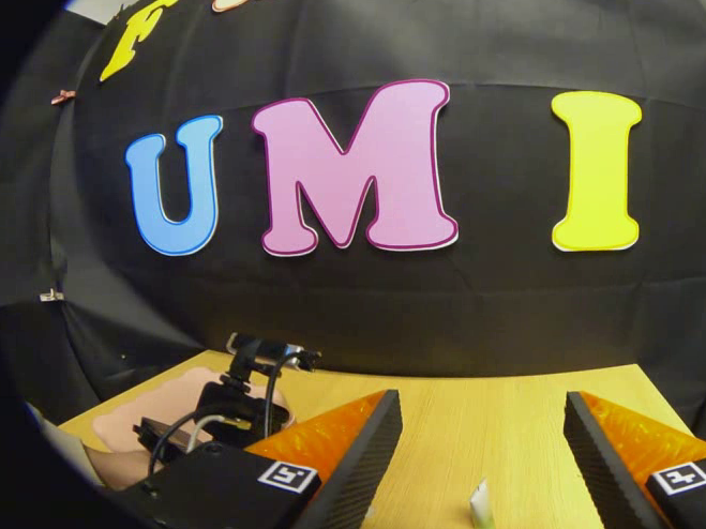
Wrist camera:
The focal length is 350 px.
Verify: the spot at pixel (190, 233) has smaller depth from the camera than the spot at pixel (295, 27).
=> no
distance camera the spot at pixel (591, 155)
I need it in mm. Leave out the unit.
=> 423
Can you estimate how far the spot at pixel (446, 24) is from the spot at pixel (295, 27) in mm? Leave out the unit.
=> 313
The spot at pixel (617, 228) is how far from the spot at pixel (591, 155) in mm? Leave out the unit.
=> 150
What's the depth of the spot at pixel (520, 179) in this frame in mm? Leave out the unit.
=> 474
Looking at this photo, what's the depth of the spot at pixel (617, 228) in mm? Leave out the unit.
=> 434
Report the depth value at the spot at pixel (446, 24). I need it in mm. Leave out the unit.
=> 457
